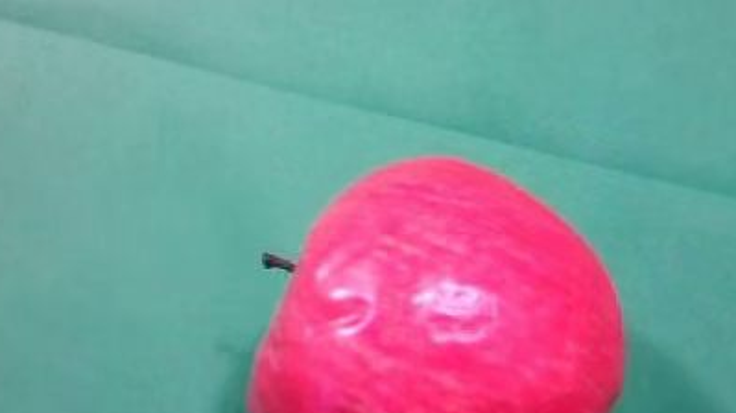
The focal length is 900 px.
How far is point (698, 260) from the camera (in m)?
0.236
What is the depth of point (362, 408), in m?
0.156
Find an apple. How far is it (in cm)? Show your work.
Position in the image: (438, 347)
Opposite edges: (285, 294), (609, 412)
Apparent size = sqrt((609 - 285)^2 + (412 - 294)^2) = 345 px
Physical size ≈ 6.4 cm
Depth = focal length * physical size / apparent size = 900 * 6.4 / 345 = 16.7 cm
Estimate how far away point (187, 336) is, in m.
0.232
